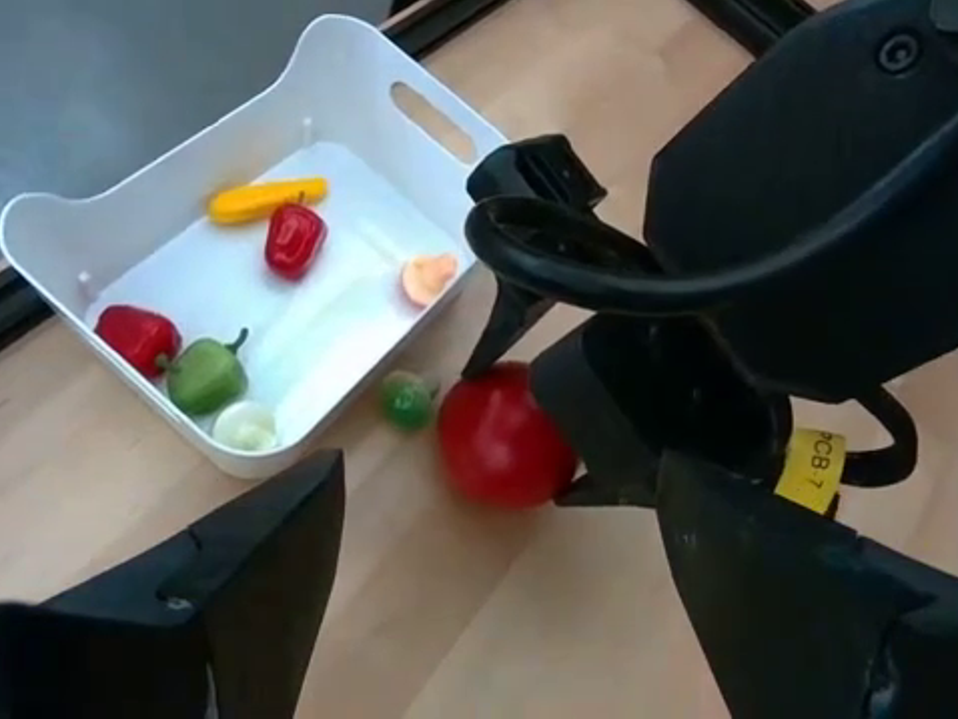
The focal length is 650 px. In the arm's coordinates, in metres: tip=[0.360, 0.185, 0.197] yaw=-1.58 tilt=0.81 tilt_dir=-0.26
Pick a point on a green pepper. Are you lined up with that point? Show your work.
Green pepper: pixel (409, 391)
Where the gripper would land, going straight down: (357, 595)
Error right in the image ≈ 0.017 m
Error up in the image ≈ 0.092 m
Image right, in the arm's axes = (cos(yaw), sin(yaw)) = (cos(-1.58), sin(-1.58)) = (-0.009, -1.000)
Image up, in the arm's axes = (-sin(yaw), cos(yaw)) = (1.000, -0.009)
Move = error right · image right + error up · image up = 0.017 · (-0.009, -1.000) + 0.092 · (1.000, -0.009) = (0.092, -0.018) m
New position = tip + move = (0.360, 0.185) + (0.092, -0.018) = (0.452, 0.167) m
Distance to move = √(0.092² + (-0.018)²) = 0.094 m
Lined up (within 0.02 m)? 0.094 ≥ 0.02, so no
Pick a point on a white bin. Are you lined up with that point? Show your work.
White bin: pixel (119, 247)
Where the gripper would land, going straight down: (357, 595)
Error right in the image ≈ -0.123 m
Error up in the image ≈ 0.148 m
Image right, in the arm's axes = (cos(yaw), sin(yaw)) = (cos(-1.58), sin(-1.58)) = (-0.009, -1.000)
Image up, in the arm's axes = (-sin(yaw), cos(yaw)) = (1.000, -0.009)
Move = error right · image right + error up · image up = -0.123 · (-0.009, -1.000) + 0.148 · (1.000, -0.009) = (0.149, 0.122) m
New position = tip + move = (0.360, 0.185) + (0.149, 0.122) = (0.509, 0.307) m
Distance to move = √(0.149² + 0.122²) = 0.193 m
Lined up (within 0.02 m)? 0.193 ≥ 0.02, so no
